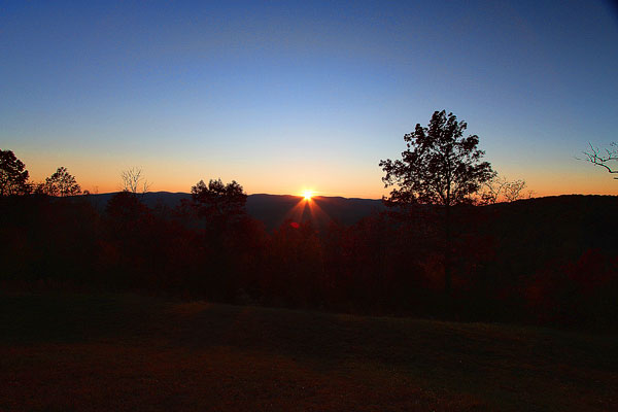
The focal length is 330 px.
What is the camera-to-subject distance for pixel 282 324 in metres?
14.9

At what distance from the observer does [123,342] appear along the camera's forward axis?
12.1 m

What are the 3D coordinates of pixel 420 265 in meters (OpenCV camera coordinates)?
(8.72, 4.62, 26.11)

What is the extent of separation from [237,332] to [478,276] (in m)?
25.0

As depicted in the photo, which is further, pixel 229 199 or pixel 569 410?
pixel 229 199

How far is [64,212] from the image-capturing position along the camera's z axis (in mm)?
42500

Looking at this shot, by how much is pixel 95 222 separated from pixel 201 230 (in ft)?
48.2

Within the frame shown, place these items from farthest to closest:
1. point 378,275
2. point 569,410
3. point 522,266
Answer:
1. point 522,266
2. point 378,275
3. point 569,410

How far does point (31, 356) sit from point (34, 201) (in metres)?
38.5

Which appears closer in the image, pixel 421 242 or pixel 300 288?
pixel 421 242

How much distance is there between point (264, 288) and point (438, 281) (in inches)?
602

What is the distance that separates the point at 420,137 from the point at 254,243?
60.9 feet

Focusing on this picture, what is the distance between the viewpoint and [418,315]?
839 inches

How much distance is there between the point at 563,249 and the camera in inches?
1752

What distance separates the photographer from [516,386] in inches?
363

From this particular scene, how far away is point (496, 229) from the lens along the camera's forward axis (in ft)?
153

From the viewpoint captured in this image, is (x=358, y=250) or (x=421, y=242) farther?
(x=358, y=250)

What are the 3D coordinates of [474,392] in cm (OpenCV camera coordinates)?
(421, 476, 853)

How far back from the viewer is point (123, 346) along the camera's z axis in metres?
11.6

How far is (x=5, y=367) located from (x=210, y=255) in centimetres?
2183

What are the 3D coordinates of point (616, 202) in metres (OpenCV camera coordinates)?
(54.22, -0.64, 59.03)

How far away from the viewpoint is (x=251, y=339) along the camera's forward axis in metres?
13.3

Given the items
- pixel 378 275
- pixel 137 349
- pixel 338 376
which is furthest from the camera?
pixel 378 275
